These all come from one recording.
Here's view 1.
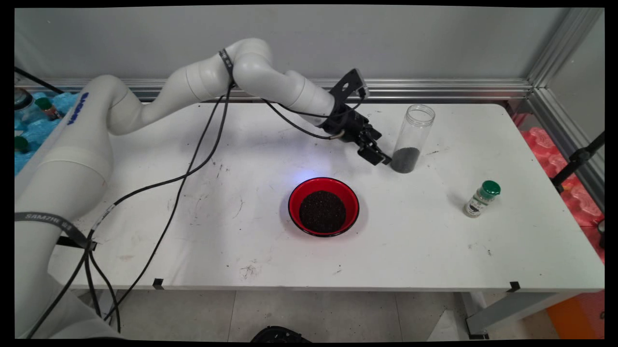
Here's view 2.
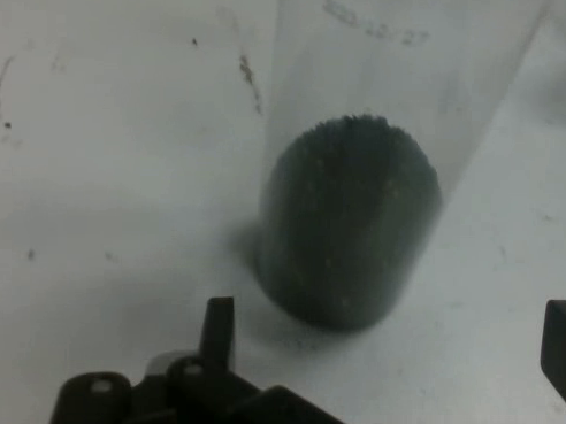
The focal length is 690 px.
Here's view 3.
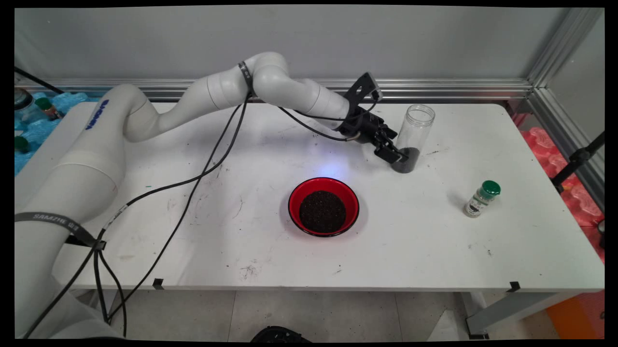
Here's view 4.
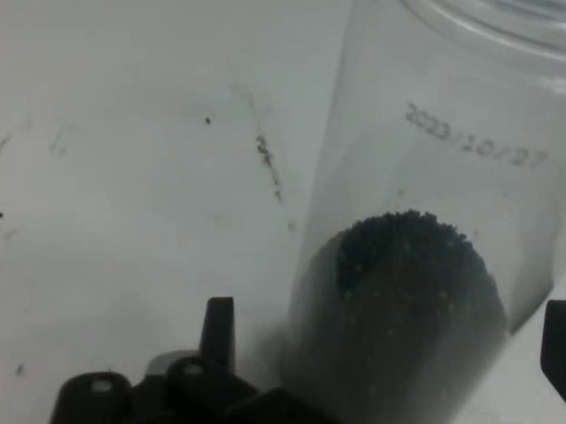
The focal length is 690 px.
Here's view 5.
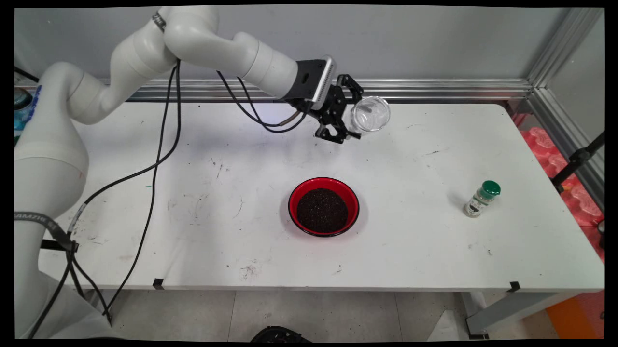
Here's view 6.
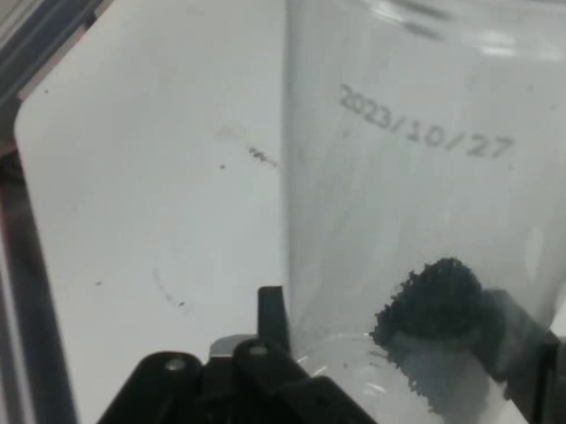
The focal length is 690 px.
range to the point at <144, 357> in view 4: 24.6 cm.
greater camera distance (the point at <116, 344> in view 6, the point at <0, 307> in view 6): The point at <0, 307> in view 6.
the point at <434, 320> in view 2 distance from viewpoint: 27.8 cm.
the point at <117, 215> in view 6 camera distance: 54.9 cm.
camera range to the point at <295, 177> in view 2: 21.2 cm.
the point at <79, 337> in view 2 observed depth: 25.9 cm.
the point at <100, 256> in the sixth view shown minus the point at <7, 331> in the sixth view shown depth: -15.9 cm.
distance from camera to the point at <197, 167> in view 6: 51.3 cm.
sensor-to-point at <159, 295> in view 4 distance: 26.2 cm.
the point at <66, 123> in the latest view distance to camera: 63.8 cm.
